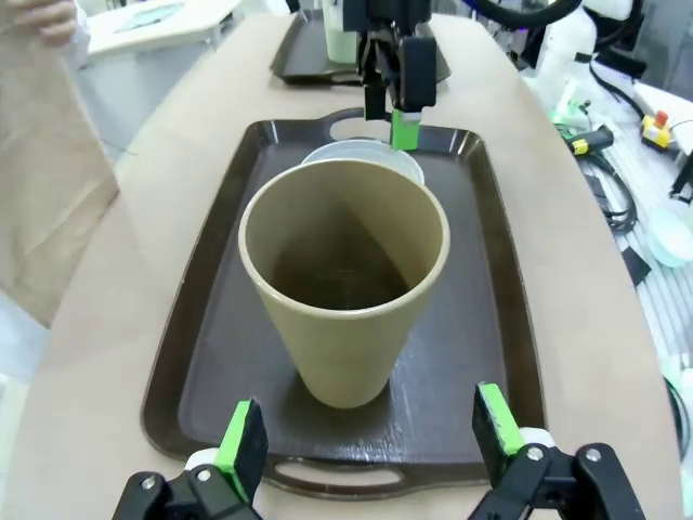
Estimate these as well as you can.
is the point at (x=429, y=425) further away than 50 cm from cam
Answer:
No.
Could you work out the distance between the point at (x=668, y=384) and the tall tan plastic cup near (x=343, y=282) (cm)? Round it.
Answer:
Around 49 cm.
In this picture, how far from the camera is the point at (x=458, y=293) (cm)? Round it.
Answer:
Looks like 34 cm.
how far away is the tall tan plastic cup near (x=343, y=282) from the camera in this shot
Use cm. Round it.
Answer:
Estimated at 26 cm.
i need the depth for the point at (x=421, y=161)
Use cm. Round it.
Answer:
Roughly 45 cm from the viewpoint.
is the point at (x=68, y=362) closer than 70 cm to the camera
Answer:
Yes.
